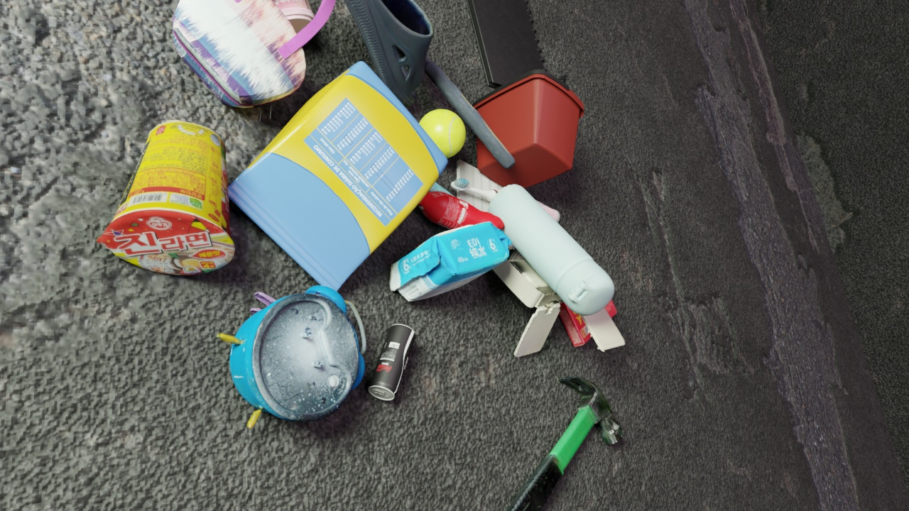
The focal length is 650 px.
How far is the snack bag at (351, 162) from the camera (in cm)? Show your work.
Edges: (405, 106), (276, 243)
Actual size across the line of sight ≈ 20.3 cm
Size in the image = sqrt((405 - 276)^2 + (243 - 106)^2) = 188 px
Distance from the camera = focal length * actual size / size in the image = 650 * 20.3 / 188 = 70.2 cm
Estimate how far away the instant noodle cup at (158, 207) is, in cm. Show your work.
Edges: (172, 121), (172, 275)
Actual size across the line of sight ≈ 13.6 cm
Size in the image = 275 - 121 = 154 px
Distance from the camera = focal length * actual size / size in the image = 650 * 13.6 / 154 = 57.4 cm
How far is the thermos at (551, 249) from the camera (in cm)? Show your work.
Edges: (496, 194), (604, 307)
Actual size across the line of sight ≈ 20.7 cm
Size in the image = sqrt((604 - 496)^2 + (307 - 194)^2) = 156 px
Distance from the camera = focal length * actual size / size in the image = 650 * 20.7 / 156 = 86.2 cm
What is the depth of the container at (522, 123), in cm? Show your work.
Edges: (528, 75), (528, 187)
Actual size across the line of sight ≈ 16.6 cm
Size in the image = 187 - 75 = 112 px
Distance from the camera = focal length * actual size / size in the image = 650 * 16.6 / 112 = 96.3 cm
